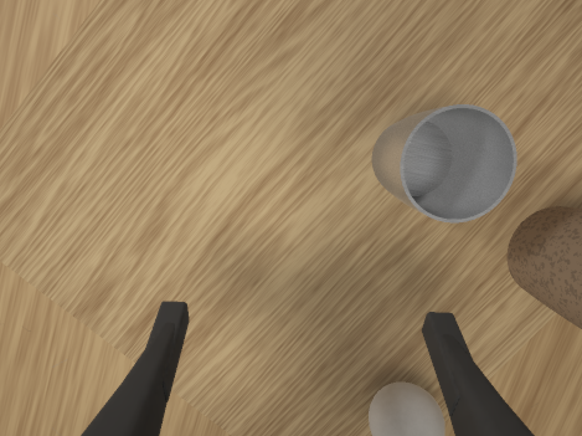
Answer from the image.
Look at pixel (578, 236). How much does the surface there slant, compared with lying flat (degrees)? 89 degrees.
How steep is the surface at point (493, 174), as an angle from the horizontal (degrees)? 89 degrees.
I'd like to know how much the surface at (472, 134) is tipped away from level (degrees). 87 degrees.
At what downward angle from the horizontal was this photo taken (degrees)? 78 degrees.
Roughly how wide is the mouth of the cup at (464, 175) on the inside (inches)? 1.8 inches.
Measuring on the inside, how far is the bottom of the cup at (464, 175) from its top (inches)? 1.9 inches.
